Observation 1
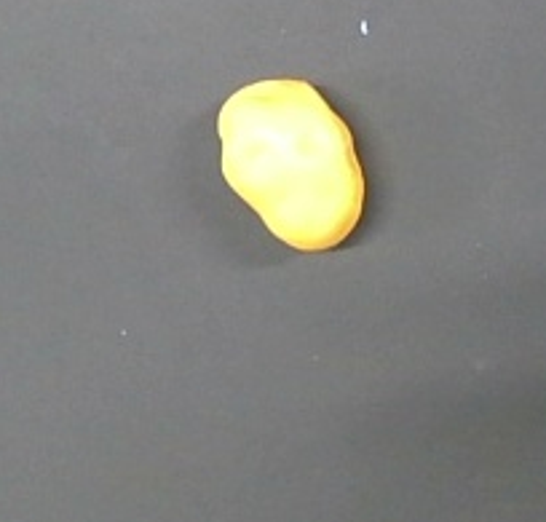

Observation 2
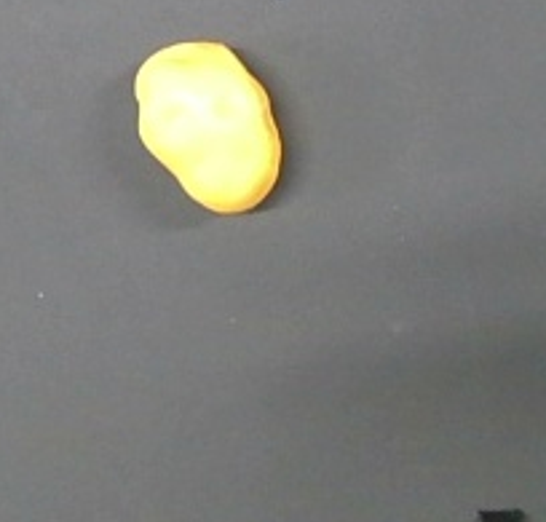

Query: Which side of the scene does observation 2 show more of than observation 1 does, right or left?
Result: right
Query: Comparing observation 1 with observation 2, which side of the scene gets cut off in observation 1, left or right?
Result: right
